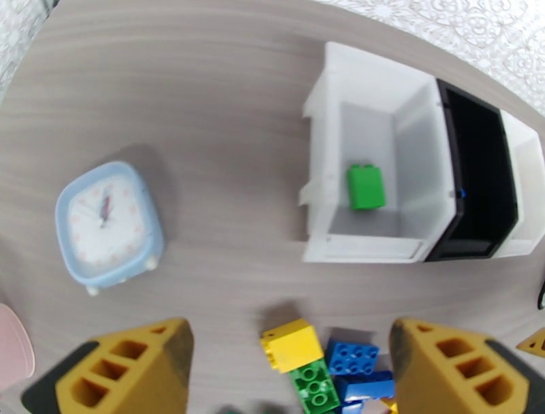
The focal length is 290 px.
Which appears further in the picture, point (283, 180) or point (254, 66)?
point (254, 66)

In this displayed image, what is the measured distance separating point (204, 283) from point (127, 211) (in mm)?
89

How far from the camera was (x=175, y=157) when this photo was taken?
0.809 ft

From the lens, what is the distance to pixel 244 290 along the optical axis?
236 millimetres

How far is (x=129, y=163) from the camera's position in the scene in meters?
0.235

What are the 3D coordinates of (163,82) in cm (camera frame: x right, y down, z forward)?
(-12.8, -12.1, 25.9)

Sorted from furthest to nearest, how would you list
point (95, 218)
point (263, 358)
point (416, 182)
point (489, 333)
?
point (489, 333) → point (416, 182) → point (263, 358) → point (95, 218)

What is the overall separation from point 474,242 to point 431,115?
13.9 cm

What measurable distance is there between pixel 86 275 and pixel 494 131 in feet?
1.447

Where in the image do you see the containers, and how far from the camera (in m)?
[371,248], 0.226 m

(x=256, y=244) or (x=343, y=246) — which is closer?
(x=343, y=246)

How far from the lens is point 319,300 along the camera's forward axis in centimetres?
24.8

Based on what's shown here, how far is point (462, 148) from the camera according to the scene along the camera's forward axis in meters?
0.324

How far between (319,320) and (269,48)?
11.54 inches

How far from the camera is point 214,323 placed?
22.4 centimetres

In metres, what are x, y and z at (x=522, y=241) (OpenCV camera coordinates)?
(0.317, 0.059, 0.271)

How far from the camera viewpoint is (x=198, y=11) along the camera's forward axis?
0.945ft

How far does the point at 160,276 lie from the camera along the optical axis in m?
0.222
